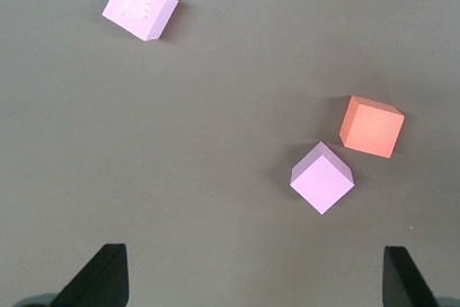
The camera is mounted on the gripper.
Was the camera aimed too far left to have the pink block at pixel (140, 7) centred?
no
Suppose the gripper picks items starting from the bottom of the frame and working up. Which of the pink block at pixel (140, 7) or the orange block at pixel (372, 124) does it pick first?
the orange block
If a cloth is pulled across the picture starting from the right edge, which gets covered first: the pink block at pixel (140, 7) or the orange block at pixel (372, 124)?
the orange block
If I poke the orange block at pixel (372, 124) on its left side, will it slide toward the centre of the photo?
no
